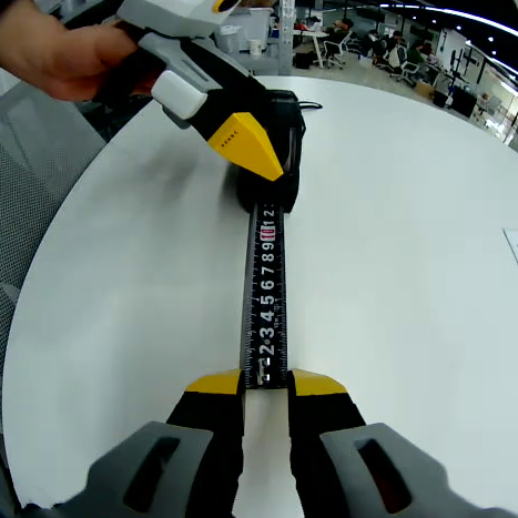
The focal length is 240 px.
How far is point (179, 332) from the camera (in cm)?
14.1
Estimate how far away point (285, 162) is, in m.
0.15
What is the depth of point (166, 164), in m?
0.23
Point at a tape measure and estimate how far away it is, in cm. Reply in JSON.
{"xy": [263, 358], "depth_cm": 11.4}
